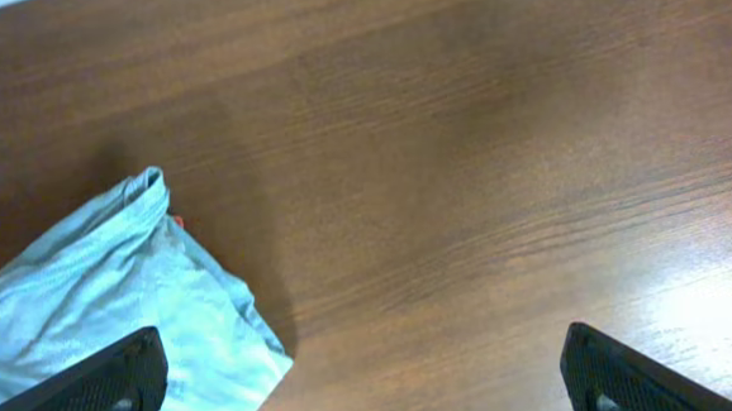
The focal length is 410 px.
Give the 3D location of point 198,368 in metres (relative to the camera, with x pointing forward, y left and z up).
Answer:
(0.314, 0.128, -0.125)

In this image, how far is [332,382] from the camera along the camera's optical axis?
1.304ft

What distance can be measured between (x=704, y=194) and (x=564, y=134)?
152mm

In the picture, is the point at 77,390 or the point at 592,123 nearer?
the point at 77,390

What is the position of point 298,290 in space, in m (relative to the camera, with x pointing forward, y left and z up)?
(0.405, 0.066, -0.083)

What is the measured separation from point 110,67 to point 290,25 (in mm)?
192

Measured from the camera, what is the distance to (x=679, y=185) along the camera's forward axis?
1.336ft

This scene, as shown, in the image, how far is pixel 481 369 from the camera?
39.7 cm

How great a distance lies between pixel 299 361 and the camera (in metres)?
0.399

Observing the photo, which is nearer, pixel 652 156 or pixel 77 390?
pixel 77 390

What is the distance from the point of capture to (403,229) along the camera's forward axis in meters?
0.408

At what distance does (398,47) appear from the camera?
42.2cm

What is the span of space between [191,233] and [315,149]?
0.490ft

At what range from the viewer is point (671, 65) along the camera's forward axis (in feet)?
1.367

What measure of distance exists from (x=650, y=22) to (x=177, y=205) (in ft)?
1.709

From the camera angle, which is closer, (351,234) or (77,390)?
(77,390)

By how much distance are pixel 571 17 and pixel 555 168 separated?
162 millimetres

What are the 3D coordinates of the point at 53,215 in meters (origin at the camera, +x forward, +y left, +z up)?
(0.413, 0.316, -0.010)

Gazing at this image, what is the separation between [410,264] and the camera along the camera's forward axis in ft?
1.329

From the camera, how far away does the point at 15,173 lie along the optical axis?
0.417 meters

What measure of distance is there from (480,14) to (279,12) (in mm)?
210
